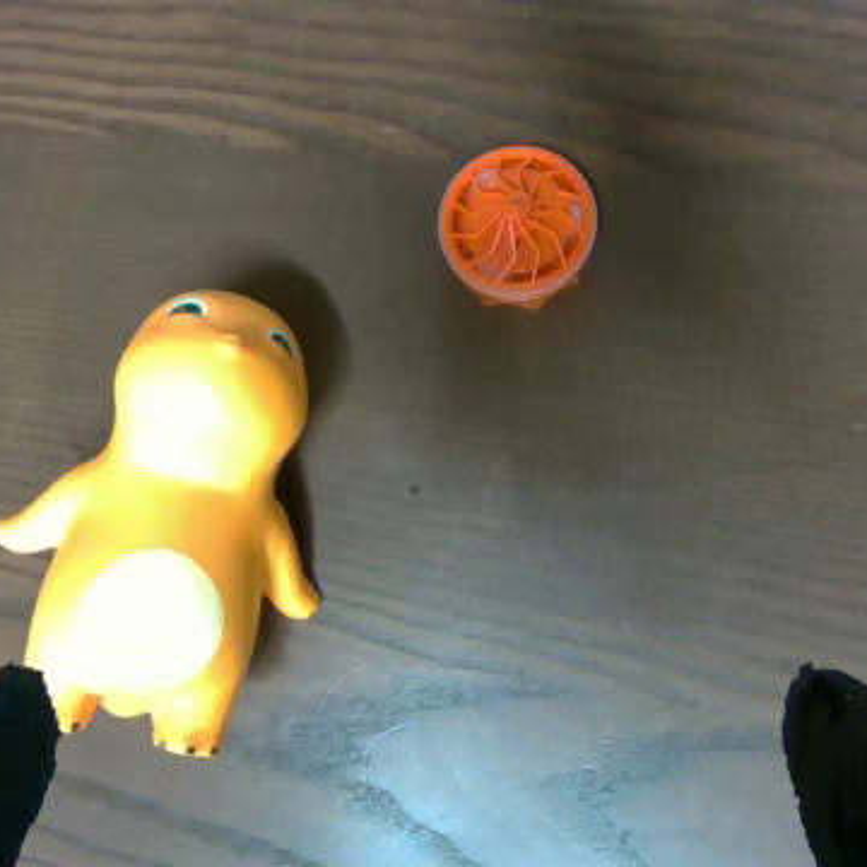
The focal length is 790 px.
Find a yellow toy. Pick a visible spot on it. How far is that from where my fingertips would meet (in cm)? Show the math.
Where the fingertips would meet: at (403, 712), depth ≈ 9.5 cm
Yellow toy: at (160, 518), depth ≈ 22.6 cm
Ahead = object depth - fingertip depth = 22.6 - 9.5 = 13.1 cm
Right of the fingertips ≈ -7.2 cm
Down from the fingertips ≈ -0.9 cm
Total distance = √(ahead² + right² + down²) = √(13.1² + (-7.2)² + (-0.9)²) = 15.0 cm
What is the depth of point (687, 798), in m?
0.251
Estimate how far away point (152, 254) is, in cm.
29.9
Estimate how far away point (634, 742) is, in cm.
25.5
